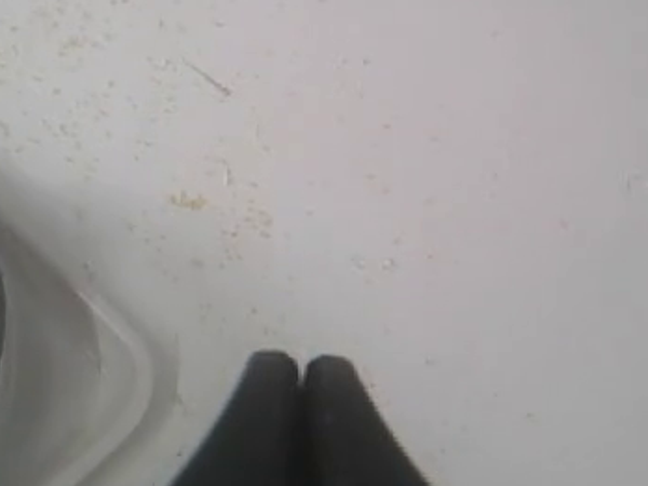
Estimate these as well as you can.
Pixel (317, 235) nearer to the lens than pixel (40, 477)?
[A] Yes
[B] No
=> [B]
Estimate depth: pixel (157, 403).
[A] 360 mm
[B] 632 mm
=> [A]
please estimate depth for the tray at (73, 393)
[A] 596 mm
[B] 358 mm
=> [B]
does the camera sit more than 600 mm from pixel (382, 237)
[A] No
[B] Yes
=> [A]
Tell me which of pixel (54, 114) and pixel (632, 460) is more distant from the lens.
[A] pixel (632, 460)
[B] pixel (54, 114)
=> [B]
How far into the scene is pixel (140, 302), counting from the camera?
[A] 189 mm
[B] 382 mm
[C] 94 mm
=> [B]
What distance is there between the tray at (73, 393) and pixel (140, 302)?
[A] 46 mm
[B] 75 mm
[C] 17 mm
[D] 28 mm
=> [A]
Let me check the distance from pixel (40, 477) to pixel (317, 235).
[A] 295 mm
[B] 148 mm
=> [B]
